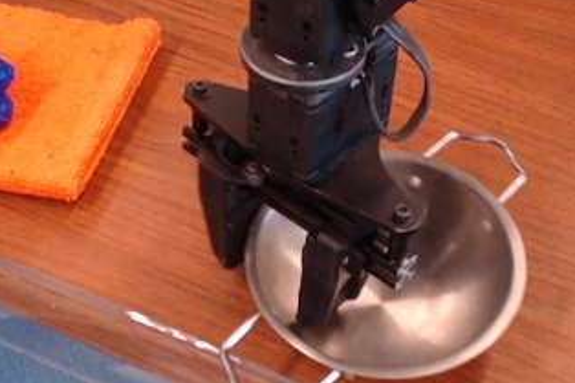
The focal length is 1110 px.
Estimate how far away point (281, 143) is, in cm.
36.1
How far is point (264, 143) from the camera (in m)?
0.367
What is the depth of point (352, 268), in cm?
37.5
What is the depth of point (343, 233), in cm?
36.7
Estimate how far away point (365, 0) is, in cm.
32.2
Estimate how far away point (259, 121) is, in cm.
36.4
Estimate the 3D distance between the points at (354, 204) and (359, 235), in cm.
1.5
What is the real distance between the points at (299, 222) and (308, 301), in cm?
2.8
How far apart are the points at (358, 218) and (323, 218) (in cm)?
1.5
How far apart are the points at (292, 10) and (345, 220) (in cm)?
7.8
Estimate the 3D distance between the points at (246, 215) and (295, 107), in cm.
8.0
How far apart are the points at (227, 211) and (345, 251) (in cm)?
5.7
